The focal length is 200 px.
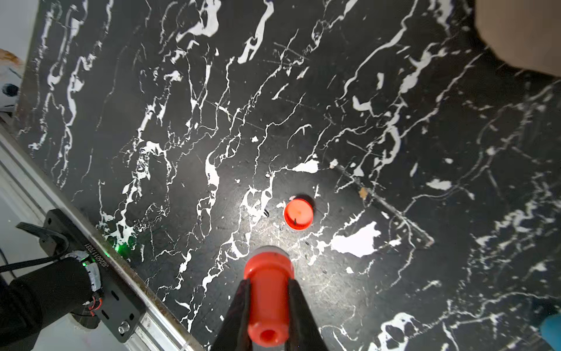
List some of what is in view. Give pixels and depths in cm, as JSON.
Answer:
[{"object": "round red cap", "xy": [298, 214], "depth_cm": 17.9}, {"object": "black marble table", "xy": [181, 91], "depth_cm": 20.2}, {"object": "red stamp", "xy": [269, 300], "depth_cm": 7.7}]

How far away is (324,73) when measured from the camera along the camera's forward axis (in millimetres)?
161

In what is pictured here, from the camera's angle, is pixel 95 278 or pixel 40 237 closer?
pixel 95 278

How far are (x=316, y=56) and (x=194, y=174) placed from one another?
0.157 meters

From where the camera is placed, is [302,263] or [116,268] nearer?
[302,263]

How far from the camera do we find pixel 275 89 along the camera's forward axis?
0.174m

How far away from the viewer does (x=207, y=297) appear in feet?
0.743

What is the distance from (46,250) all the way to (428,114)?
0.489m

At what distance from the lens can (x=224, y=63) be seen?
18.5cm

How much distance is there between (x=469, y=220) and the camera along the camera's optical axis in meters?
0.145

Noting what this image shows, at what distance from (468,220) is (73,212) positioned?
451 millimetres

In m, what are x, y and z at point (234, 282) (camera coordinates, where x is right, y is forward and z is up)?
(-0.041, 0.212, -0.106)

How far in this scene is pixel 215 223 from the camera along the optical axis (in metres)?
0.210

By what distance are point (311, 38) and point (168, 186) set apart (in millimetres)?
198

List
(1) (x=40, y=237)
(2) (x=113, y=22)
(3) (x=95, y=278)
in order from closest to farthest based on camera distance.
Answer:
(2) (x=113, y=22)
(3) (x=95, y=278)
(1) (x=40, y=237)

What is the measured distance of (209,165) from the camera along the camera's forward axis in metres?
0.203

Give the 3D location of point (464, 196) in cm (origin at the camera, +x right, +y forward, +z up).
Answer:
(14.2, 14.5, -1.3)

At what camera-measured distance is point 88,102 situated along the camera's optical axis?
0.242 m
